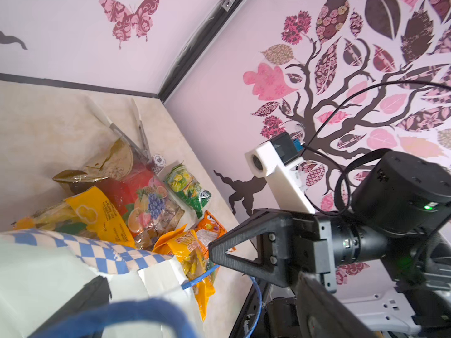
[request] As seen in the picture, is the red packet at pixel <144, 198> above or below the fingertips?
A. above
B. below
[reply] A. above
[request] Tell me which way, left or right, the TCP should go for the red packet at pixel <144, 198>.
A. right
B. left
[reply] B. left
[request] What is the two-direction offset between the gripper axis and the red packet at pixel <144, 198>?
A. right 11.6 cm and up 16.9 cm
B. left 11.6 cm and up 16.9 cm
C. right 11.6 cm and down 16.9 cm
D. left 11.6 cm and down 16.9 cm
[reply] D. left 11.6 cm and down 16.9 cm
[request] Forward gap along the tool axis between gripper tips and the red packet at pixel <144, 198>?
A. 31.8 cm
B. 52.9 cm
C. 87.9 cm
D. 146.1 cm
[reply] A. 31.8 cm
